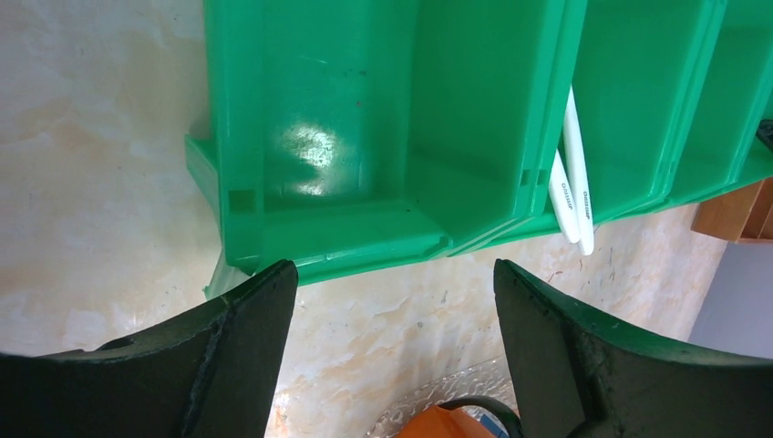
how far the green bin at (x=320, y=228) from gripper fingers 0.05 metres
